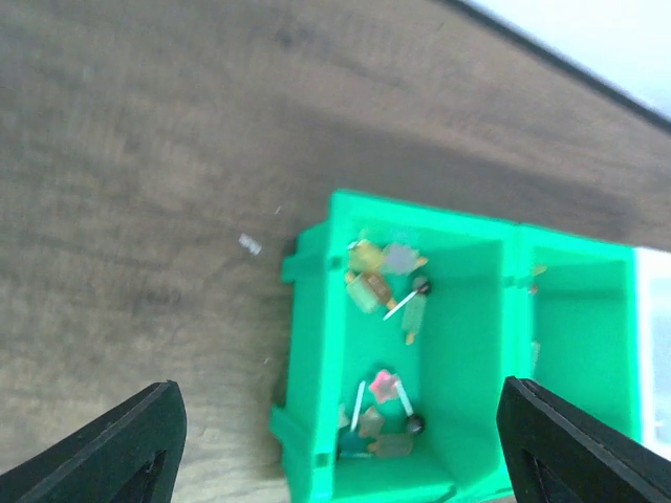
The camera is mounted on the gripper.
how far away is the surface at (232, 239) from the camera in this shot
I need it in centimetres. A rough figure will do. 25 centimetres
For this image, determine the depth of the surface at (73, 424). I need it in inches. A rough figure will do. 8 inches
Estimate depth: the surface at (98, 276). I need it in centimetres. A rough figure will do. 22 centimetres
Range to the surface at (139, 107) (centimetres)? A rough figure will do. 24 centimetres
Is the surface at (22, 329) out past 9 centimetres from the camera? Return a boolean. true
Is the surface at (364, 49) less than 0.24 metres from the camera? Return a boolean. false
